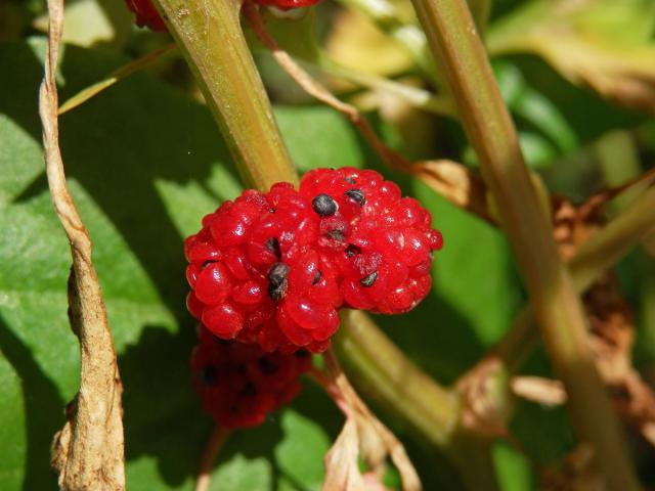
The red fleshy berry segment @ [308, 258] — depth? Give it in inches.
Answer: I'd estimate 3.1 inches.
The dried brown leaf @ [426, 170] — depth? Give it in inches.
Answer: I'd estimate 3.8 inches.
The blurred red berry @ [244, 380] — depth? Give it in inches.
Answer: I'd estimate 3.6 inches.
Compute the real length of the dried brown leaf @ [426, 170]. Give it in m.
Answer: It's 0.022 meters long.
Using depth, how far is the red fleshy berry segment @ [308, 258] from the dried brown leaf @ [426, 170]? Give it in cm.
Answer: The distance is about 1.9 centimeters.
